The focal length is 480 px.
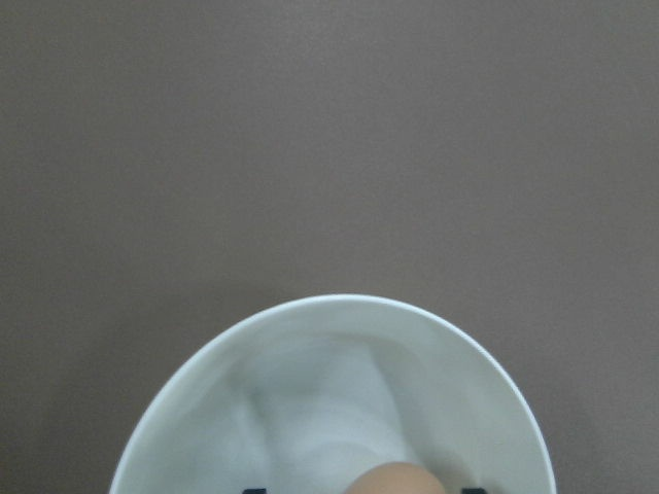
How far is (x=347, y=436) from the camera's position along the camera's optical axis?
0.527 ft

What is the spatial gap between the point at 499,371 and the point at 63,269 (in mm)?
144

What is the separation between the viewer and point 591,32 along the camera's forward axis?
0.720 feet

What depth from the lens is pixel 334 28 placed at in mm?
193

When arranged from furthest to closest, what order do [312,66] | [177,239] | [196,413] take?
[312,66]
[177,239]
[196,413]

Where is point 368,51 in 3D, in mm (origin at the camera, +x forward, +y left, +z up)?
(195, -15, 80)

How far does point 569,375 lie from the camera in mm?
191

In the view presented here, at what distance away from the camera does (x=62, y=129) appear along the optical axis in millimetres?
166

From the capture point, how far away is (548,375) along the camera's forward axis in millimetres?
189

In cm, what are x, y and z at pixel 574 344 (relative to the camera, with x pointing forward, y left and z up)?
(19.3, -9.9, -3.8)

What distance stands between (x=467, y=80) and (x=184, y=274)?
13.9 centimetres

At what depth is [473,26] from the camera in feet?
0.678

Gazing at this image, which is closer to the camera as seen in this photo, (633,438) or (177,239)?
(177,239)

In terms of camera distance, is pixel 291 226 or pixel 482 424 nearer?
pixel 482 424

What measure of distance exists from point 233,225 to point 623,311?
164mm

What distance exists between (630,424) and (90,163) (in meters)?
0.230

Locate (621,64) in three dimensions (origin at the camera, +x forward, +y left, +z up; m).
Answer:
(0.220, -0.135, 0.086)

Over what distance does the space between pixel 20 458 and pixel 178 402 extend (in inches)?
2.28

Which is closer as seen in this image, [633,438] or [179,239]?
[179,239]

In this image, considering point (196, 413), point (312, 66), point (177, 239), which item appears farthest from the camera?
point (312, 66)

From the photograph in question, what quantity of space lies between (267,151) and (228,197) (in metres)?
0.023

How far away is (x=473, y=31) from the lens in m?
0.206

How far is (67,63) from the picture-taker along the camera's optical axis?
0.556 feet
